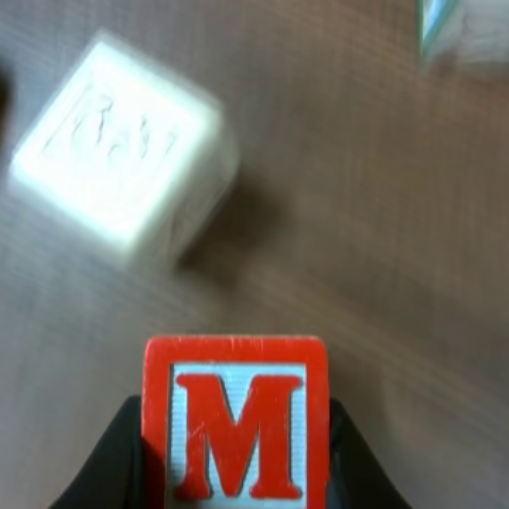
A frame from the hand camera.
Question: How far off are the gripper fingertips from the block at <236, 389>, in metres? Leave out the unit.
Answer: 0.030

